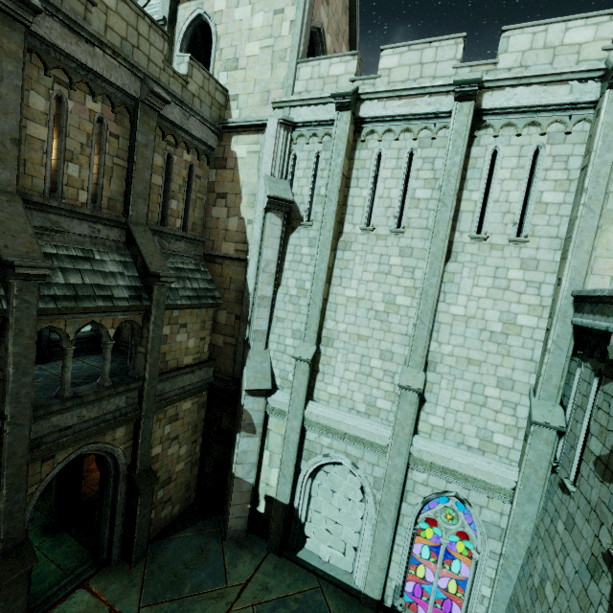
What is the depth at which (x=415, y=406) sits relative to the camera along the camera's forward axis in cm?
870

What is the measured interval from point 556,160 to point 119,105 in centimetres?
1177

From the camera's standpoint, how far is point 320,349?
410 inches

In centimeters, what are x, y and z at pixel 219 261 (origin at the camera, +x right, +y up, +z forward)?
(-343, 180, 1213)

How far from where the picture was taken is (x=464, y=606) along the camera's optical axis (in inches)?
345

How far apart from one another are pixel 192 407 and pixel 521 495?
10349mm

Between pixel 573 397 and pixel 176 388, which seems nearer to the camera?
pixel 573 397

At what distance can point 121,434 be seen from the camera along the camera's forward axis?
8.99m

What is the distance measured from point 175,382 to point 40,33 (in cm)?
945

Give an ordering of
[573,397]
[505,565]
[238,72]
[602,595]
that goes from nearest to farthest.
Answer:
[602,595] → [573,397] → [505,565] → [238,72]

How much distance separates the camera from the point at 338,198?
9.75 m

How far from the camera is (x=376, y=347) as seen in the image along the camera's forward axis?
9680 millimetres

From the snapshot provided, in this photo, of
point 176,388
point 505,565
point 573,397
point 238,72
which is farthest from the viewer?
point 238,72

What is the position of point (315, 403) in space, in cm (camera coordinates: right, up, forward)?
(31, -326, 1028)

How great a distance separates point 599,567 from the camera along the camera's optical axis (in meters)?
5.15

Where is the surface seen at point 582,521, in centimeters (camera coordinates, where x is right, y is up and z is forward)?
(530, -413, 588)

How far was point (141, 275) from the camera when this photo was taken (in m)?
9.04

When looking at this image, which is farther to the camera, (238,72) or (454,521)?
(238,72)

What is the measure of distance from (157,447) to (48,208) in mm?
7661

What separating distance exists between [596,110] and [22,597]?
17.4 metres

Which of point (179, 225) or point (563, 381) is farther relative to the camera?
point (179, 225)

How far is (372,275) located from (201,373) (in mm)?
7290

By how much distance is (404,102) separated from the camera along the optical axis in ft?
30.0
